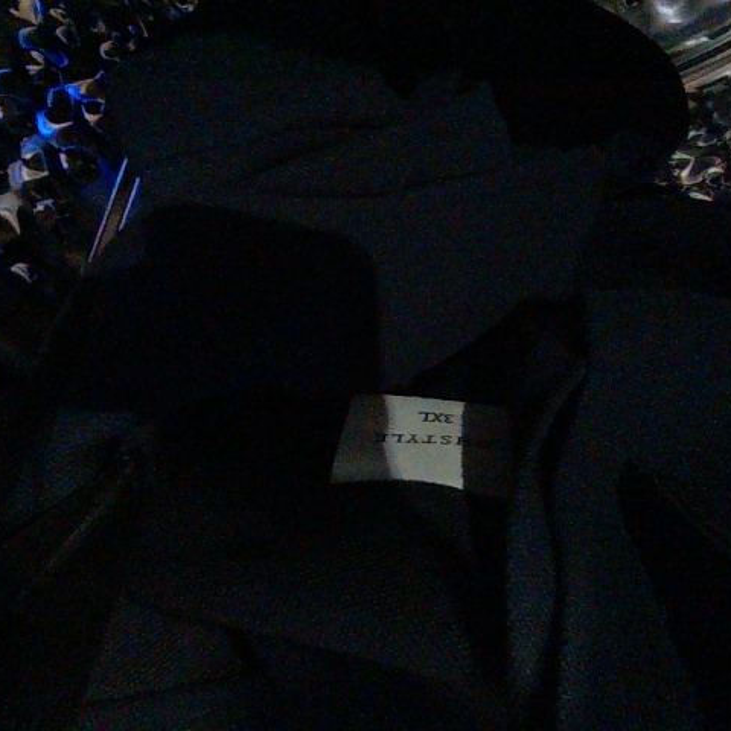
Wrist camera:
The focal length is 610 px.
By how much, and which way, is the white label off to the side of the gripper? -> 0.8 cm right
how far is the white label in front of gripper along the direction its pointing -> about 4.7 cm
